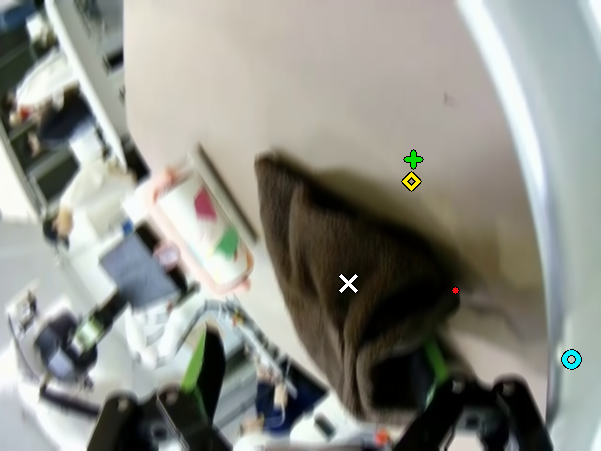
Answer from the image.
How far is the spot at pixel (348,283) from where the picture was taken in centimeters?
11.7 centimeters
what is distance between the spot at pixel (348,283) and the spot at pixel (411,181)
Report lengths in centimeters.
4.2 centimeters
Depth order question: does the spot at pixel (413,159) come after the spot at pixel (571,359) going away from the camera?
yep
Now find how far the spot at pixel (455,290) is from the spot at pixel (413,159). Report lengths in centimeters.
5.3 centimeters
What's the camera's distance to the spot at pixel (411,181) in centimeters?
11.6 centimeters
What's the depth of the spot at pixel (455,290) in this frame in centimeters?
12.2 centimeters
